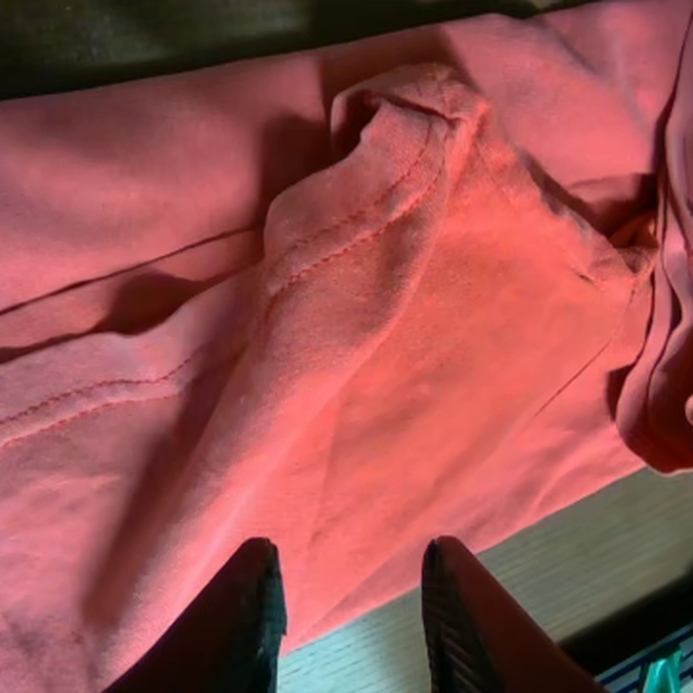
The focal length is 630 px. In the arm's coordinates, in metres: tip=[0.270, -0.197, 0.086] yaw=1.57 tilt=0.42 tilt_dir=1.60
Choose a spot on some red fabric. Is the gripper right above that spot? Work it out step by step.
Red fabric: at (158, 318)
Spot straight below the gripper: (245, 394)
Offset right in the picture ≈ -0.015 m
Offset up in the picture ≈ 0.011 m
Picture right, in the arm's axes = (cos(yaw), sin(yaw)) = (cos(1.57), sin(1.57)) = (0.001, 1.000)
Picture up, in the arm's axes = (-sin(yaw), cos(yaw)) = (-1.000, 0.001)
Move = offset right * picture right + offset up * picture up = -0.015 * (0.001, 1.000) + 0.011 * (-1.000, 0.001) = (-0.011, -0.015) m
New position = tip + move = (0.270, -0.197) + (-0.011, -0.015) = (0.259, -0.212) m
Length of the move = sqrt((-0.011)^2 + (-0.015)^2) = 0.019 m
Lined up (within 0.02 m)? 0.019 < 0.02, so yes
